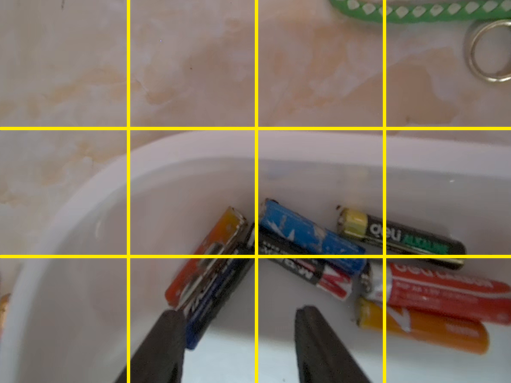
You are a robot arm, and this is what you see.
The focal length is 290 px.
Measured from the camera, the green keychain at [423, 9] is one hundred twenty-one millimetres away.
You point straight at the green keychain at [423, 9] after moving seventy-seven millimetres to the right and eighty-nine millimetres up.
